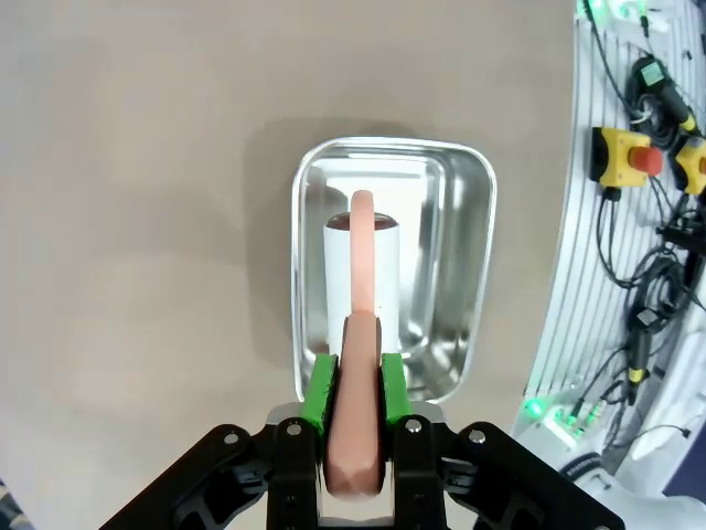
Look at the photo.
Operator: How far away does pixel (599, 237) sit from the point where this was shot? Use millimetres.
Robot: Approximately 532 millimetres
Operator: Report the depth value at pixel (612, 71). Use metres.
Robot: Approximately 0.450 metres
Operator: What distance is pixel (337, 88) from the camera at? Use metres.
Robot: Approximately 0.251 metres
